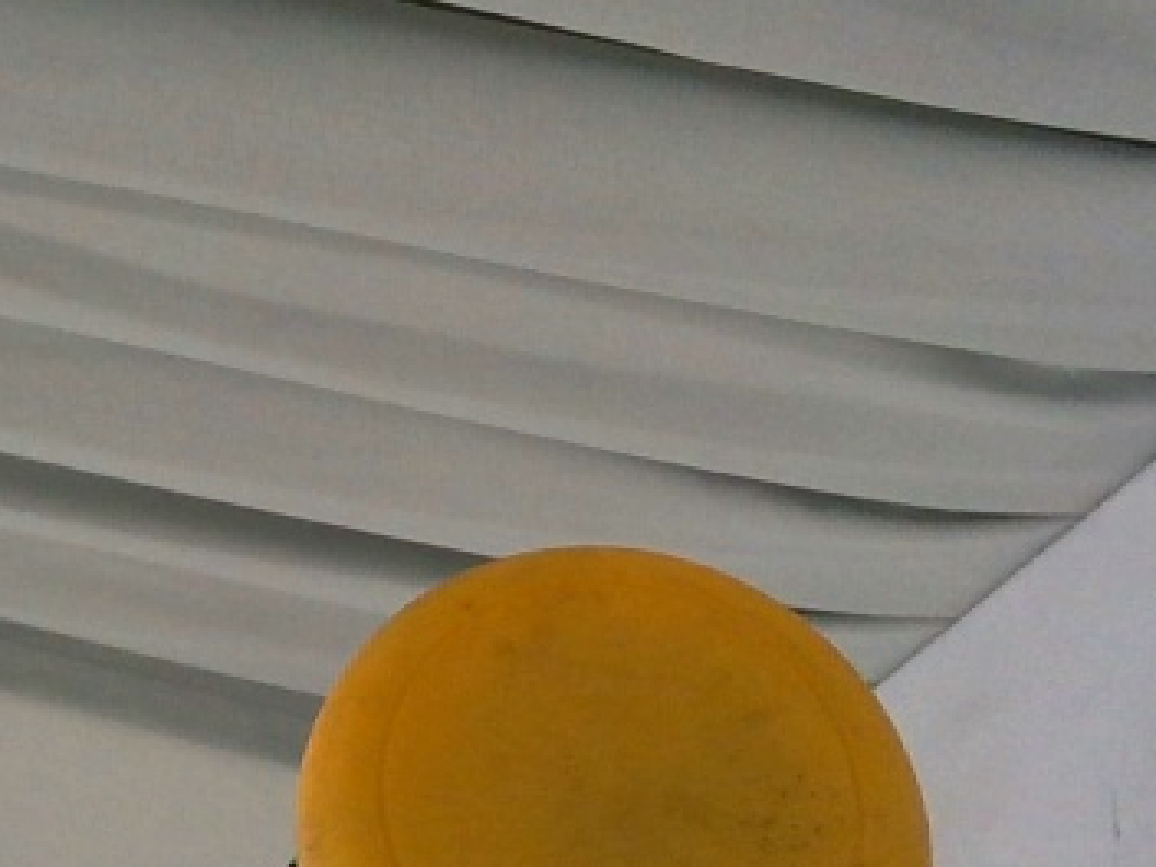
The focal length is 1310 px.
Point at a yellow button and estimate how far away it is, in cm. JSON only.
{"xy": [619, 829], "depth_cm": 7.1}
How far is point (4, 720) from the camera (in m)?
0.851
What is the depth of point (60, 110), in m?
0.394
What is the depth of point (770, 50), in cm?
33.8
